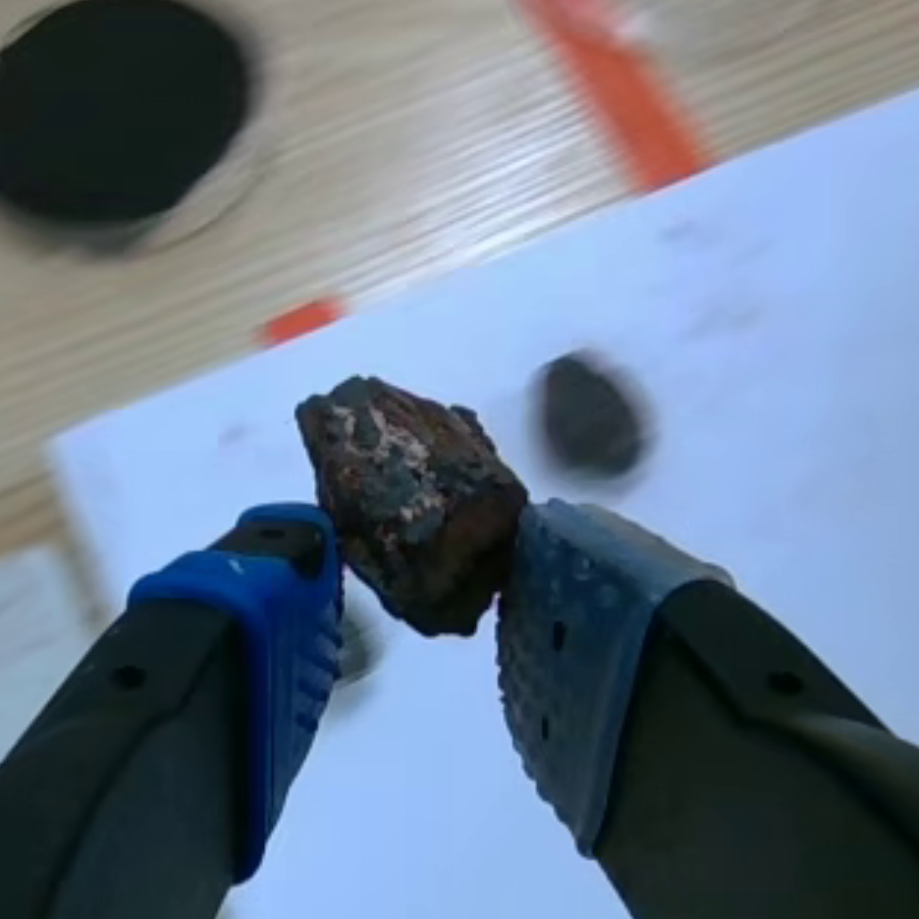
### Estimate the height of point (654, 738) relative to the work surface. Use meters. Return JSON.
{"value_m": 0.131}

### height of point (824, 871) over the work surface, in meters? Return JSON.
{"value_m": 0.151}

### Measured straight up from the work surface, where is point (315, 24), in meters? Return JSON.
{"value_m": 0.000}

